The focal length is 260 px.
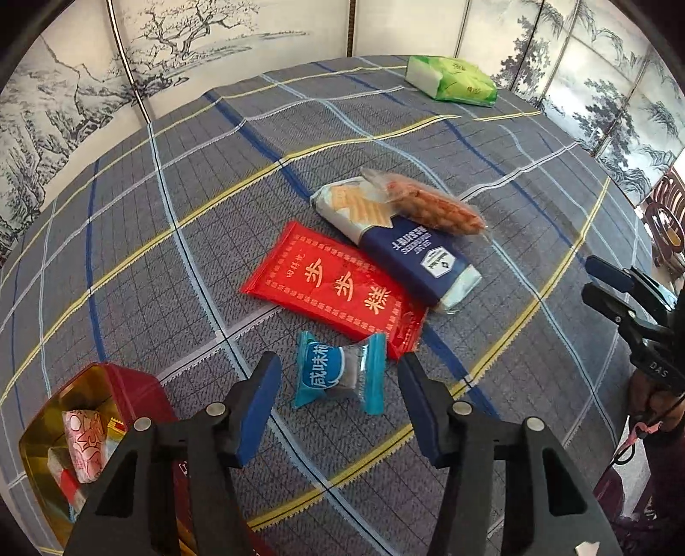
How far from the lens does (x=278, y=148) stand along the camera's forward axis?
0.724 ft

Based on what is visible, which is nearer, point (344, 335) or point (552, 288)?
point (344, 335)

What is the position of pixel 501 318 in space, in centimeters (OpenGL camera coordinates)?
(11.5, -2.0, -16.4)

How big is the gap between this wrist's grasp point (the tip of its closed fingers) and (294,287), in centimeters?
5.1

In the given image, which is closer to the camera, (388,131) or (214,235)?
(214,235)

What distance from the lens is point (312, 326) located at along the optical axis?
0.158 meters

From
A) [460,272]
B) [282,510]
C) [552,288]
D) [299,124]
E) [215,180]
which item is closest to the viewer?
[282,510]

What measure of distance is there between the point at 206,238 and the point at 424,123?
0.265m

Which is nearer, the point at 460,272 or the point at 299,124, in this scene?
the point at 460,272

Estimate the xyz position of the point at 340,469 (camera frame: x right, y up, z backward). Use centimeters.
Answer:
(0.0, -10.0, -12.3)

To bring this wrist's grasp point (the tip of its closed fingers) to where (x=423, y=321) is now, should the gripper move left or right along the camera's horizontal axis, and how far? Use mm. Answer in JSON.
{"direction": "right", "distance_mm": 51}

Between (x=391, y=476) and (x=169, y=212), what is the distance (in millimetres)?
262

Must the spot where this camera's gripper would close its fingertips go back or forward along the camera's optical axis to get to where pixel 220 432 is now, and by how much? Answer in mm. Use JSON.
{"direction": "back", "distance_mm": 69}

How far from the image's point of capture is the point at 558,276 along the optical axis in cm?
18.2

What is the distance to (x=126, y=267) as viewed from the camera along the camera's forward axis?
16.8 cm

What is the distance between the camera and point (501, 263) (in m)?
0.183

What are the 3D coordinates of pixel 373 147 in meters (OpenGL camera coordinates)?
(0.031, 0.139, -0.228)

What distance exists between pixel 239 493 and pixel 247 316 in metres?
0.112

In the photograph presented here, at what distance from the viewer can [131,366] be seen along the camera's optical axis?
0.448 feet

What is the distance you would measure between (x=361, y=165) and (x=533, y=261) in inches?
6.91

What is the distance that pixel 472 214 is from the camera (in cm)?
16.7

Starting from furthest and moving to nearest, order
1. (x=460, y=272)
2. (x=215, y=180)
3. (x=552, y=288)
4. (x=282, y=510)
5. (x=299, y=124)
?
(x=299, y=124) > (x=215, y=180) > (x=552, y=288) > (x=460, y=272) > (x=282, y=510)

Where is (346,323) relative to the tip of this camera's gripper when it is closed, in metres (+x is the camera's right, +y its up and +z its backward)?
(0.003, 0.016, -0.015)

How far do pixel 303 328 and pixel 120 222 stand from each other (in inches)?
8.62

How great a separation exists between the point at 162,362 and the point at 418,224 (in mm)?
198

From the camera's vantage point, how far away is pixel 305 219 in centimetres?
19.0

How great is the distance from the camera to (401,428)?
0.438 ft
